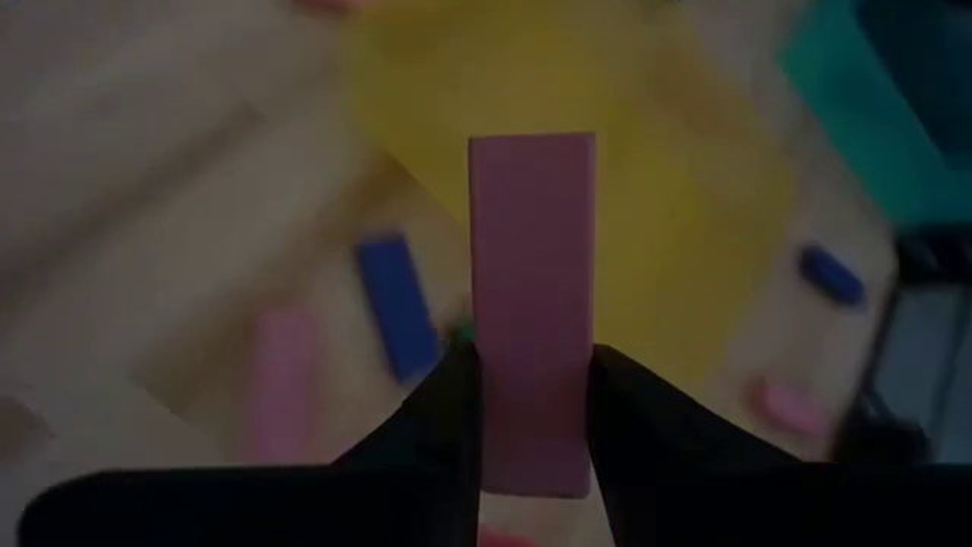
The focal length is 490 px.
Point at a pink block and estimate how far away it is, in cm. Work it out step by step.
Location: (532, 169)
Endpoints: (532, 135), (532, 494)
Size in pixels = 494 - 135 = 359 px
Physical size: about 7.1 cm
Distance from the camera = focal length * physical size / size in pixels = 490 * 7.1 / 359 = 9.7 cm
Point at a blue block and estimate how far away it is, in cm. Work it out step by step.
Location: (410, 336)
Endpoints: (373, 314), (422, 298)
Size in pixels = sqrt((422 - 373)^2 + (314 - 298)^2) = 52 px
Physical size: about 2.6 cm
Distance from the camera = focal length * physical size / size in pixels = 490 * 2.6 / 52 = 24.5 cm
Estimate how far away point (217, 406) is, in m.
0.221
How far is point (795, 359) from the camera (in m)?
0.421
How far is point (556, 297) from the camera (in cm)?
9.4
